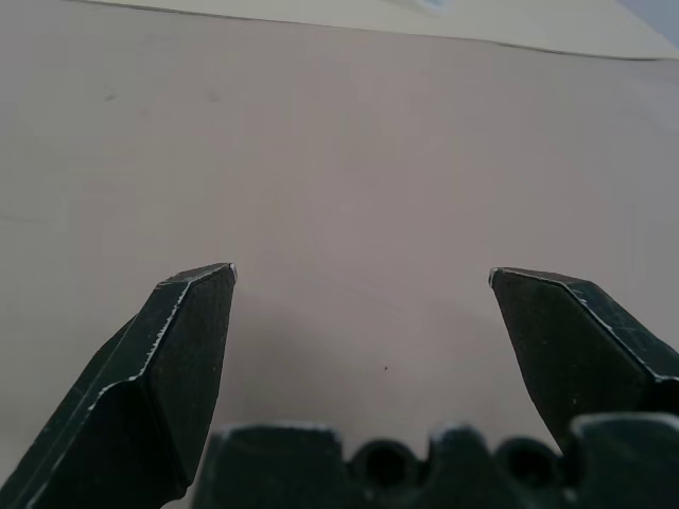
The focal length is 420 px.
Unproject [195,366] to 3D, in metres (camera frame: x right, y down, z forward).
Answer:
(-0.024, 0.019, 0.072)

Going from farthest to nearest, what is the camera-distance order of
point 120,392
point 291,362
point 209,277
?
point 291,362 > point 209,277 > point 120,392

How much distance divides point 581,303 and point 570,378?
0.013 m

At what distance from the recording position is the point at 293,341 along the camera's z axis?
0.109 meters

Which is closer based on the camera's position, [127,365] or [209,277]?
[127,365]

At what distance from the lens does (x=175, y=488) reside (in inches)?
2.54

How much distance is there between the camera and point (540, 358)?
80mm

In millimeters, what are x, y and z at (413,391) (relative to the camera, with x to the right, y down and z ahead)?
(20, 36, 107)

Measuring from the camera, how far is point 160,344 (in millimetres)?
61

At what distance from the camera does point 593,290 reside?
7.2 cm

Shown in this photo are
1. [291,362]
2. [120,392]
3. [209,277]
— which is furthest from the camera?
[291,362]

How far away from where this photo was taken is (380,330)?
0.118 m

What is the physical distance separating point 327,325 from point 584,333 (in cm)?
6.4

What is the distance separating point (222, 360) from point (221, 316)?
0.042 ft

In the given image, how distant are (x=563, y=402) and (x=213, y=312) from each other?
0.066 meters

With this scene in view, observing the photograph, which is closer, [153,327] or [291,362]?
[153,327]

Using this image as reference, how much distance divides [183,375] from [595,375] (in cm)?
6.6

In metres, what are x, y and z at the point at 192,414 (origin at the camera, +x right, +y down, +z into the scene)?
(-0.024, 0.027, 0.069)

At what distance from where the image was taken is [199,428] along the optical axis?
0.236 feet

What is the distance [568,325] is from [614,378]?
0.039 feet

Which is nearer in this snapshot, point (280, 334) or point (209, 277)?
point (209, 277)

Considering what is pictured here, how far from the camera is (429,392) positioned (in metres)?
0.107

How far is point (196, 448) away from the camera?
7.0cm
